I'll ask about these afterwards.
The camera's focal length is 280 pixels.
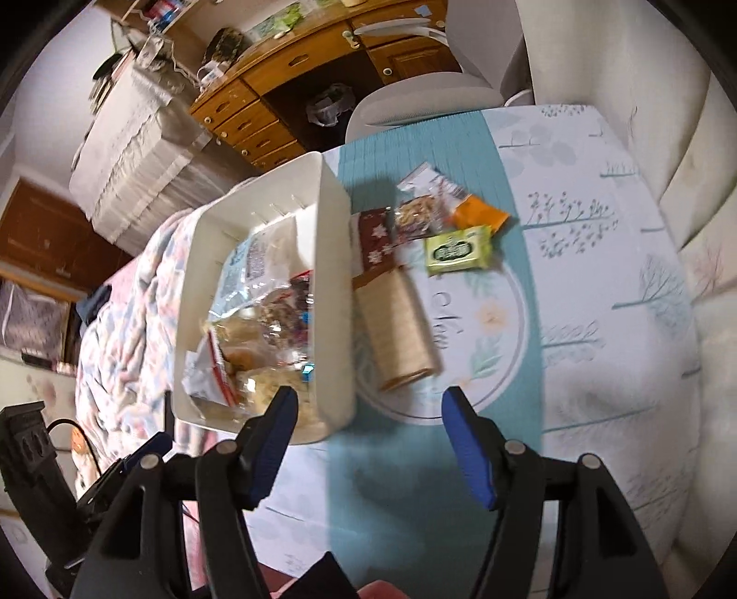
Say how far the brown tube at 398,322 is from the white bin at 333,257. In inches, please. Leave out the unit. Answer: 3.6
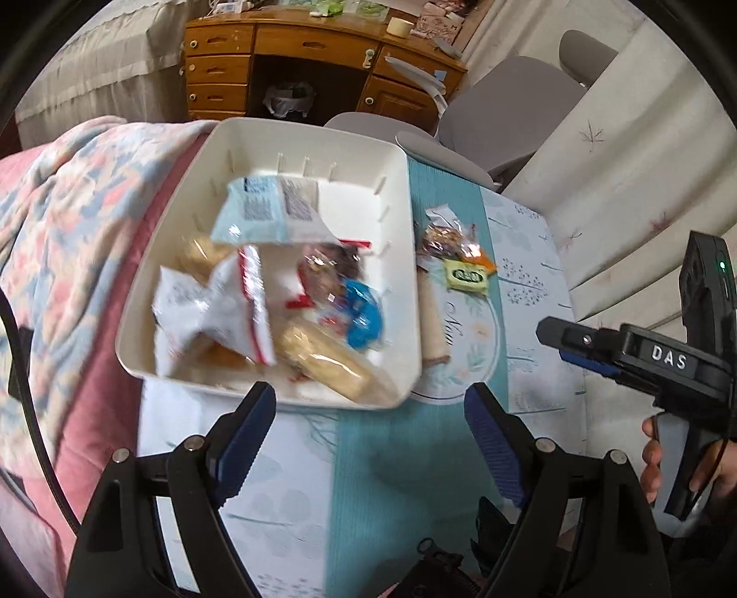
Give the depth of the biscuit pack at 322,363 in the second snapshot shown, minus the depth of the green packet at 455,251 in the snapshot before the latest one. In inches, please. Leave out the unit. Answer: -2.1
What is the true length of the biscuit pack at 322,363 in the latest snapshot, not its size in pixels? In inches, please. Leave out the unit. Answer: 3.5
